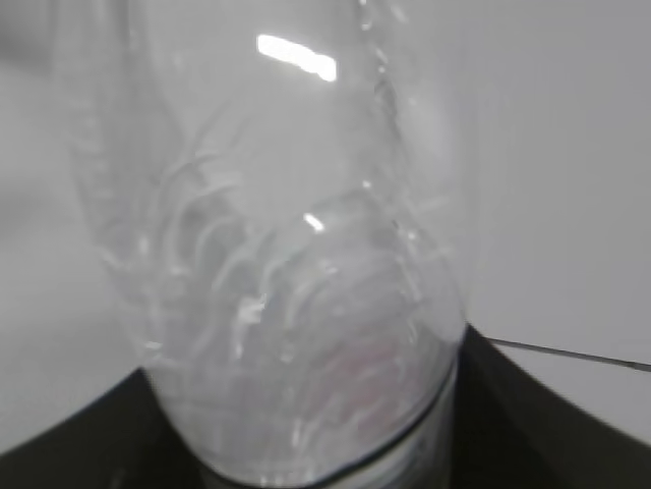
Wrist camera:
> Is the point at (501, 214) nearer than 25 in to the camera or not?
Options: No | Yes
Yes
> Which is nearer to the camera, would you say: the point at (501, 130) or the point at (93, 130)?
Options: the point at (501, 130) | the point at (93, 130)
the point at (93, 130)
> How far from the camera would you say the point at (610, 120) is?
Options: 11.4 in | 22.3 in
11.4 in
